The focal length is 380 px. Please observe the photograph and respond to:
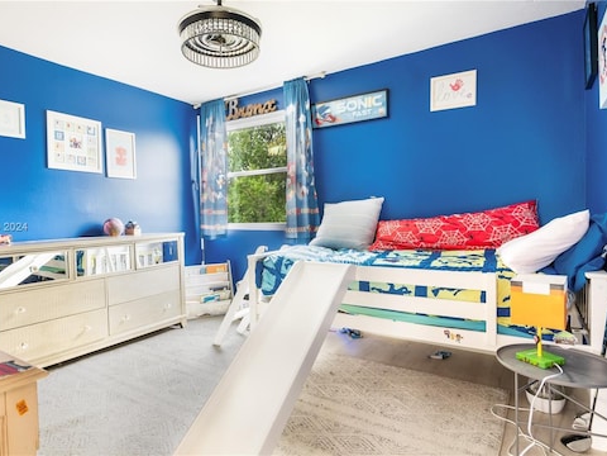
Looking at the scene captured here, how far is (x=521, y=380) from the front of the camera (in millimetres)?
2389

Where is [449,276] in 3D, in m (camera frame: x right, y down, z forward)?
(0.72, 0.24, 1.98)

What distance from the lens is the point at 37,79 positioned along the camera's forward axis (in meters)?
2.80

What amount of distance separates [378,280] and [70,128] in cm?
275

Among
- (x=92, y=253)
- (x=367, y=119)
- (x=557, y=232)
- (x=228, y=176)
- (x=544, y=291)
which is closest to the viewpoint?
(x=544, y=291)

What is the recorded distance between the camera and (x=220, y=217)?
4034 mm

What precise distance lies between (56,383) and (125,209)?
5.55 ft

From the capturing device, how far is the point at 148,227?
372cm

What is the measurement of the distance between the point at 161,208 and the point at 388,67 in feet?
8.34

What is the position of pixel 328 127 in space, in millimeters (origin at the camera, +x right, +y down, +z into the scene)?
(219, -936, 3586)

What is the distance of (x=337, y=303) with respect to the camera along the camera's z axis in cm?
197

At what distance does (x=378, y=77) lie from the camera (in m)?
3.33

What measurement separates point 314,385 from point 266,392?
0.75m

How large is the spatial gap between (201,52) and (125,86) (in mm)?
1827

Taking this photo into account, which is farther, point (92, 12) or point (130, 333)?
point (130, 333)

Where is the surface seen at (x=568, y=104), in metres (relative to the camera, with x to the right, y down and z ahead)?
(1.78, -0.84, 2.76)

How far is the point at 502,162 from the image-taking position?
2963mm

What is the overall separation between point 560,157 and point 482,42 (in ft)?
3.31

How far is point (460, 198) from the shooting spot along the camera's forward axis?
310cm

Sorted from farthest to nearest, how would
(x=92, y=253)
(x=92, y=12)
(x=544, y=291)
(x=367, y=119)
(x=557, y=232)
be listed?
1. (x=367, y=119)
2. (x=92, y=253)
3. (x=92, y=12)
4. (x=557, y=232)
5. (x=544, y=291)

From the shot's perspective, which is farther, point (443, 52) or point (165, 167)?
point (165, 167)

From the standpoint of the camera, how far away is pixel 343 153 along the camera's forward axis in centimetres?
354

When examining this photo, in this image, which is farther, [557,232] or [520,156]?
[520,156]
